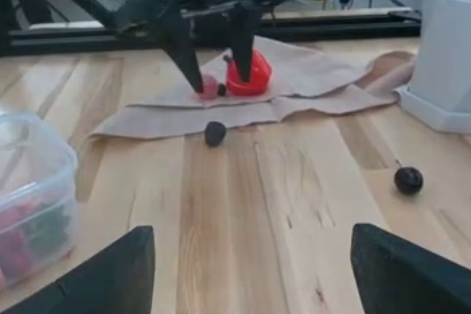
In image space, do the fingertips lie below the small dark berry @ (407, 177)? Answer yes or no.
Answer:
yes
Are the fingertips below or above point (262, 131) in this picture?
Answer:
below
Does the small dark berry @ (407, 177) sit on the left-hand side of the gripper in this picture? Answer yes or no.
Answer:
no
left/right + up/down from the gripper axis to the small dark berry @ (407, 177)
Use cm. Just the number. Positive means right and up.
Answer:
[16.6, -9.3]
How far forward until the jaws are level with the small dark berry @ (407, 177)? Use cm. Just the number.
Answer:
27.1
